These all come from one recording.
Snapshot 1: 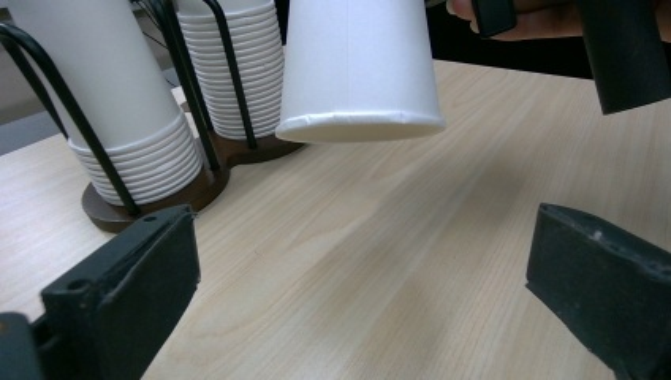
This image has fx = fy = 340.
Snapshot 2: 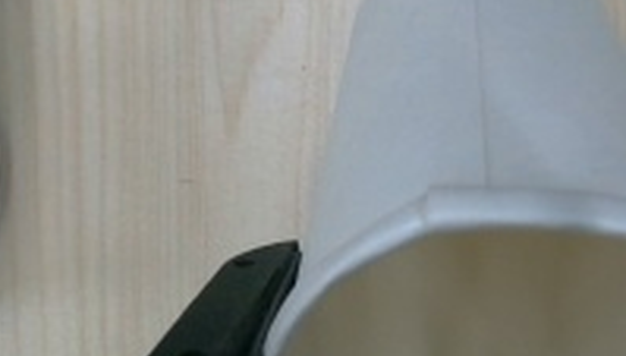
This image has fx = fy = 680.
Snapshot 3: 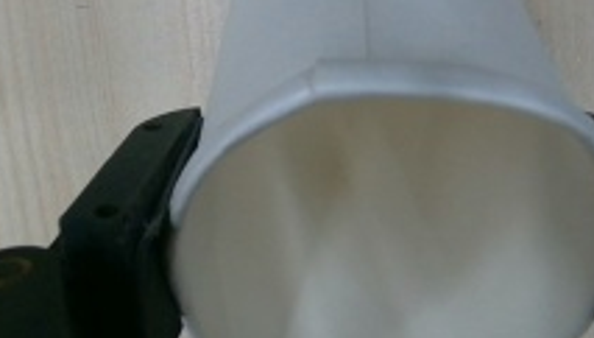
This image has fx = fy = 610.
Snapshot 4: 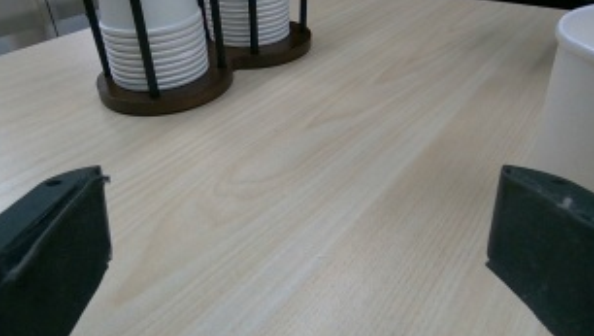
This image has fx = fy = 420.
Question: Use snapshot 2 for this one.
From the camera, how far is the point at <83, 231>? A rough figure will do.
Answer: The point at <83, 231> has a depth from the camera of 22cm.

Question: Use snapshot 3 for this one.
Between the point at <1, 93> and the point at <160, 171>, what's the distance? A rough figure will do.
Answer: A string stretched from the point at <1, 93> to the point at <160, 171> would measure 16cm.

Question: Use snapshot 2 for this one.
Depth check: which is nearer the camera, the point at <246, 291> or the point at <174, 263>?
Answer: Between the point at <246, 291> and the point at <174, 263>, the one more in the foreground is the point at <246, 291>.

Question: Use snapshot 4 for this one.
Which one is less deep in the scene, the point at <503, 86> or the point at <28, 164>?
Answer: Looking at the point at <503, 86> and the point at <28, 164>, what sits nearer the lens is the point at <28, 164>.

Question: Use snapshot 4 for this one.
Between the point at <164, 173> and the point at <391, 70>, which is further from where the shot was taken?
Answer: Between the point at <391, 70> and the point at <164, 173>, the one lying at greater depth is the point at <391, 70>.

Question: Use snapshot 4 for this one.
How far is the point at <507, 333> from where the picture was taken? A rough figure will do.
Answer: The estimated depth of the point at <507, 333> from the camera is 16cm.

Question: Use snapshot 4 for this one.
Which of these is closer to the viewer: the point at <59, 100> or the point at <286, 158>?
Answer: Between the point at <59, 100> and the point at <286, 158>, the one more in the foreground is the point at <286, 158>.

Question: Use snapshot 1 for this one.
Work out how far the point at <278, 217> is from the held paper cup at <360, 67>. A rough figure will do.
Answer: The distance from the point at <278, 217> to the held paper cup at <360, 67> is 13cm.

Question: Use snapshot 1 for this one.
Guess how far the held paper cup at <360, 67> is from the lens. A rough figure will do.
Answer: From where the picture was taken, the held paper cup at <360, 67> is about 13cm away.

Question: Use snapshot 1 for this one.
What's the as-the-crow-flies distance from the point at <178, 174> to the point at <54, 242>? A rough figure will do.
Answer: Going straight from the point at <178, 174> to the point at <54, 242> covers 9cm.

